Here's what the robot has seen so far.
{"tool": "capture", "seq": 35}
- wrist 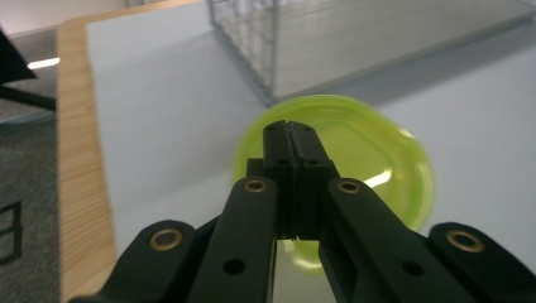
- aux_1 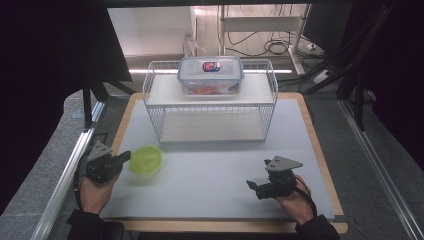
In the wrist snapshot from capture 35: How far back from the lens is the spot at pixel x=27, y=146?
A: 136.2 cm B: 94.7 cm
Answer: B
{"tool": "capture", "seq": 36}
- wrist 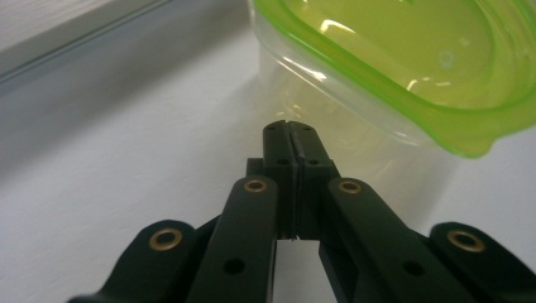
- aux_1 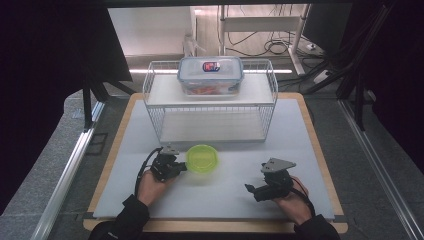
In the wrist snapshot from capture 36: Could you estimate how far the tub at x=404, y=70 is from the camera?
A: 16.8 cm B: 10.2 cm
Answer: A
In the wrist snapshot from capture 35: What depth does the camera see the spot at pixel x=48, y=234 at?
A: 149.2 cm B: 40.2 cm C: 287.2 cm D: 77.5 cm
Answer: D
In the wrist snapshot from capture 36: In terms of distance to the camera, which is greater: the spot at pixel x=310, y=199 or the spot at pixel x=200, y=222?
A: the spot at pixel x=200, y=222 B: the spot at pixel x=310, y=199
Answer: A
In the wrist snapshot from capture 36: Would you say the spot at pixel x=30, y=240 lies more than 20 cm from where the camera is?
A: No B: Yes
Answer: A
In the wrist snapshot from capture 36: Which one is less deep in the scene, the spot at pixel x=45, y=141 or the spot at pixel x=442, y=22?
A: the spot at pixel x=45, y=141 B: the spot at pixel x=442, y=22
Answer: A
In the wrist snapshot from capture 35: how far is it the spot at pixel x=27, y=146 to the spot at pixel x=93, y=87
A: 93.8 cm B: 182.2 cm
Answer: A
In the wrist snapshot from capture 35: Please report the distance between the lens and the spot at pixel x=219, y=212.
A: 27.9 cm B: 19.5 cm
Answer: B
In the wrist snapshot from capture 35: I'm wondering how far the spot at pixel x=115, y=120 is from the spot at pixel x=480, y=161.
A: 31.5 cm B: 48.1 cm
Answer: A
